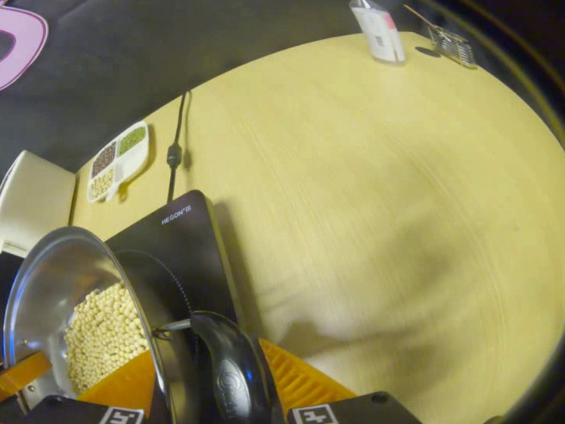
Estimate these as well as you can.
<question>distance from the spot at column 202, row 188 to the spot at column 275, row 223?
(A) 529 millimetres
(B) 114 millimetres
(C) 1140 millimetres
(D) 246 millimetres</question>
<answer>B</answer>
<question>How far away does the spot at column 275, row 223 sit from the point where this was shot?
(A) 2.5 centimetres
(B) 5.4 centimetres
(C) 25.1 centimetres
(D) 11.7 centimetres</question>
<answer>C</answer>
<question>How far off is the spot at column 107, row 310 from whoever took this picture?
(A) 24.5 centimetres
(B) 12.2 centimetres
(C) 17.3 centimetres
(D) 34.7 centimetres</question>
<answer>C</answer>
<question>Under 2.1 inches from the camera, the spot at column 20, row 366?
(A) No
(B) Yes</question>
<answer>A</answer>
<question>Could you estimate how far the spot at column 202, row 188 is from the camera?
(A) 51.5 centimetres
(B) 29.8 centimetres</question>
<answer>B</answer>
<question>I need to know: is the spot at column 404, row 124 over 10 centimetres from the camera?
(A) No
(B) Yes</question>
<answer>B</answer>
